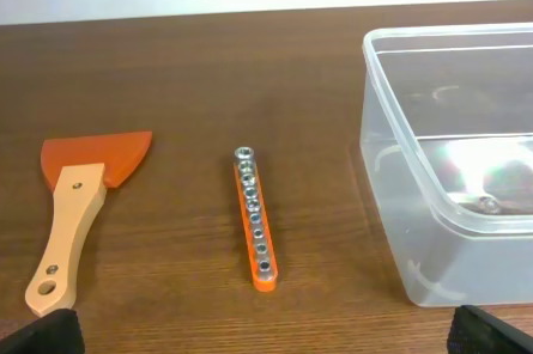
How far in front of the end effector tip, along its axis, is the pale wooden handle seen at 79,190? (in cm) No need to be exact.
Around 19 cm.
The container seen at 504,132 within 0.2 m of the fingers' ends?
Nope.
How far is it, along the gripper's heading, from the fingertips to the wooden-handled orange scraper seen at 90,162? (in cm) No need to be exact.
Around 23 cm.
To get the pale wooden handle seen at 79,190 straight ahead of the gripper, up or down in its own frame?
Down.
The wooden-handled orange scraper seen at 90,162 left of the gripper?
Yep.
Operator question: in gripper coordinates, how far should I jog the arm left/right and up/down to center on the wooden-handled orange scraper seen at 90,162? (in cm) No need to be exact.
15 cm left; 5 cm down.
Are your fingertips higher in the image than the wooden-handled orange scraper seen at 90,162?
Nope.
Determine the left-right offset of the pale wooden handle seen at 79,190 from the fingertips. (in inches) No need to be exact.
6 in left.
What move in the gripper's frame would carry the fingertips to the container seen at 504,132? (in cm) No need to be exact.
22 cm right; 3 cm down; 27 cm forward.
